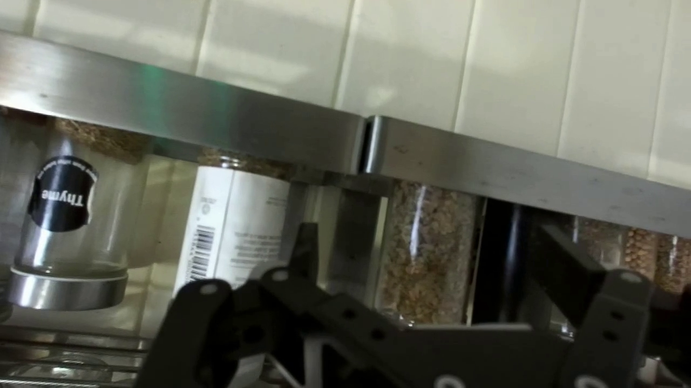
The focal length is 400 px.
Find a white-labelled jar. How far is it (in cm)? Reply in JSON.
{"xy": [232, 226], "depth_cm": 15.8}
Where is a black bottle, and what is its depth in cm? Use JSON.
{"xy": [505, 259], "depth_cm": 21.1}
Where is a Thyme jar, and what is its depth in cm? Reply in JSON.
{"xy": [76, 215], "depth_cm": 16.4}
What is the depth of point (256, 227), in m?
0.16
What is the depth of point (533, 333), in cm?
9.4
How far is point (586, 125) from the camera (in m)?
0.29
